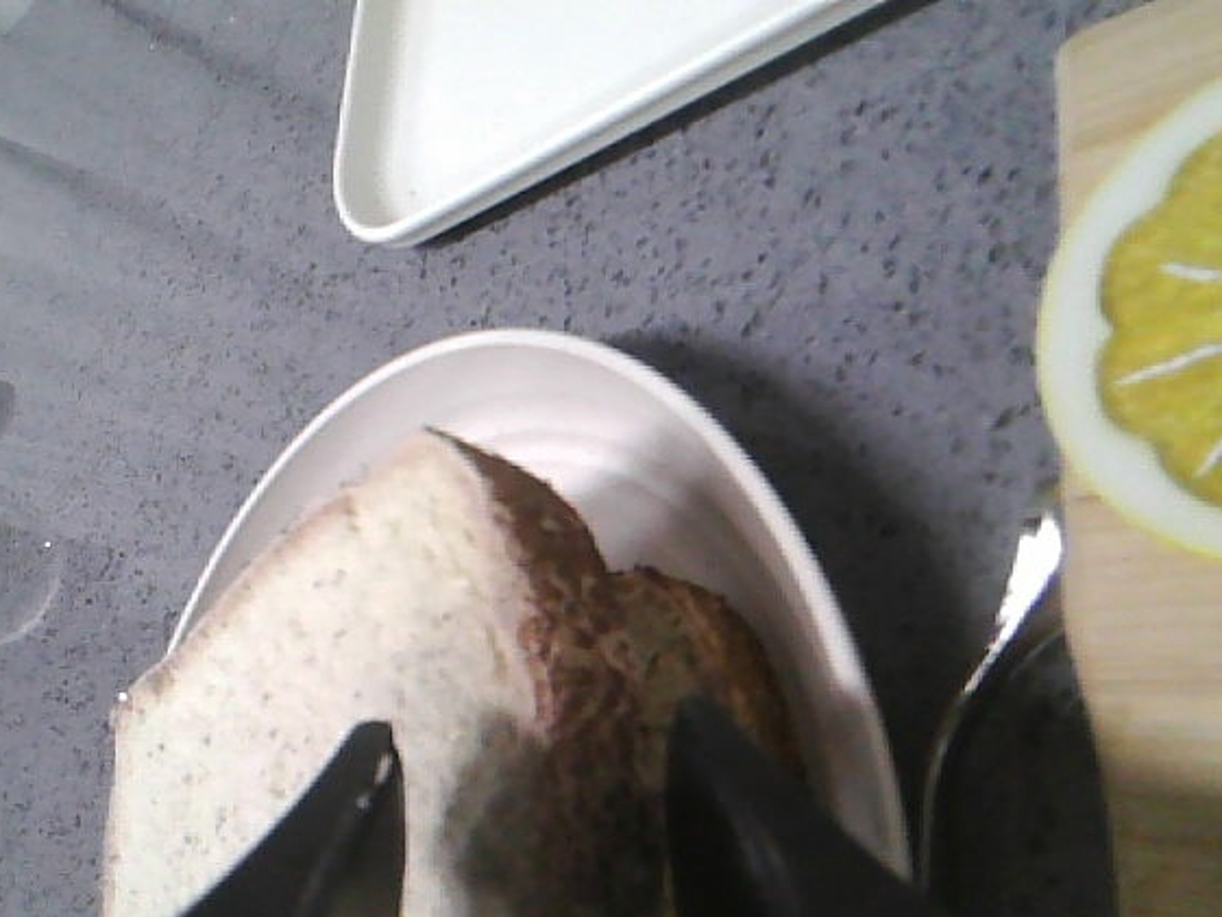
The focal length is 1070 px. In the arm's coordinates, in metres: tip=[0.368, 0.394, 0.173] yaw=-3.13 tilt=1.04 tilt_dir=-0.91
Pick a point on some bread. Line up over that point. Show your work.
Bread: pixel (445, 604)
Where the gripper would land: (549, 792)
Offset right in the picture ≈ -0.011 m
Offset up in the picture ≈ 0.022 m
Picture right, in the arm's axes = (cos(yaw), sin(yaw)) = (cos(-3.13), sin(-3.13)) = (-1.000, -0.012)
Picture up, in the arm's axes = (-sin(yaw), cos(yaw)) = (0.012, -1.000)
Move = offset right * picture right + offset up * picture up = -0.011 * (-1.000, -0.012) + 0.022 * (0.012, -1.000) = (0.011, -0.022) m
Target = tip + move = (0.368, 0.394) + (0.011, -0.022) = (0.379, 0.372) m
Length of the move = sqrt(0.011^2 + (-0.022)^2) = 0.025 m
Lined up before moving (within 0.02 m)? 0.025 >= 0.02, so no
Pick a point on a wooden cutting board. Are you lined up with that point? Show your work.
Wooden cutting board: pixel (1146, 604)
Where the gripper would land: (549, 792)
Offset right in the picture ≈ 0.052 m
Offset up in the picture ≈ 0.015 m
Picture right, in the arm's axes = (cos(yaw), sin(yaw)) = (cos(-3.13), sin(-3.13)) = (-1.000, -0.012)
Picture up, in the arm's axes = (-sin(yaw), cos(yaw)) = (0.012, -1.000)
Move = offset right * picture right + offset up * picture up = 0.052 * (-1.000, -0.012) + 0.015 * (0.012, -1.000) = (-0.052, -0.016) m
Target = tip + move = (0.368, 0.394) + (-0.052, -0.016) = (0.316, 0.378) m
Length of the move = sqrt((-0.052)^2 + (-0.016)^2) = 0.054 m
Lined up (within 0.02 m)? 0.054 >= 0.02, so no
